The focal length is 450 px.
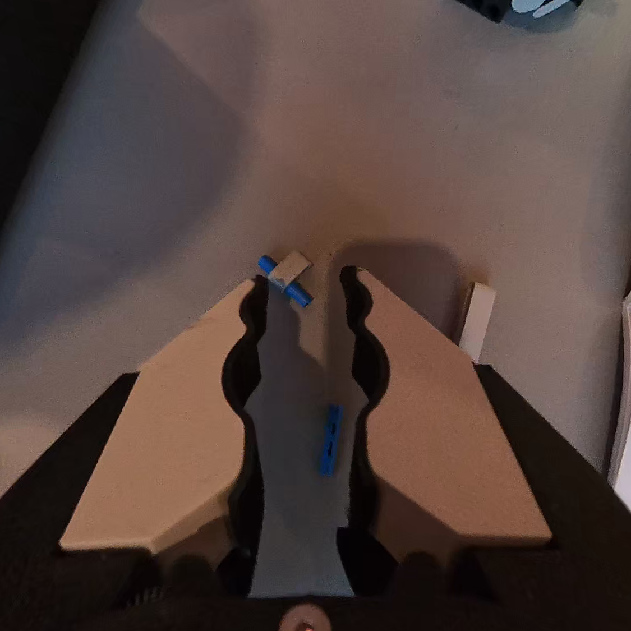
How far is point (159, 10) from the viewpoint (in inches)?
7.45

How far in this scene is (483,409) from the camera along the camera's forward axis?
8.5 centimetres

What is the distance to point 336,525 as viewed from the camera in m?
0.153

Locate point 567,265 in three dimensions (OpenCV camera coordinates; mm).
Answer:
(97, -19, 174)

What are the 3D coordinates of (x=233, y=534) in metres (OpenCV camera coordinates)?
(-0.013, 0.036, 0.073)

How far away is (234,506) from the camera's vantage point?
70mm

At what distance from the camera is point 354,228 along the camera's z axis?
17.4cm

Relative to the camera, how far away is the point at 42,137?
177 millimetres

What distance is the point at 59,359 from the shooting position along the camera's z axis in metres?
0.160

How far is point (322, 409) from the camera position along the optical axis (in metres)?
0.160

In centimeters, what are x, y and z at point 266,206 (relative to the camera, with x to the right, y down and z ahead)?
(-1.9, -4.2, 17.4)

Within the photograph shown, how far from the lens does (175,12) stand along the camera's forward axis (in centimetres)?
18.9
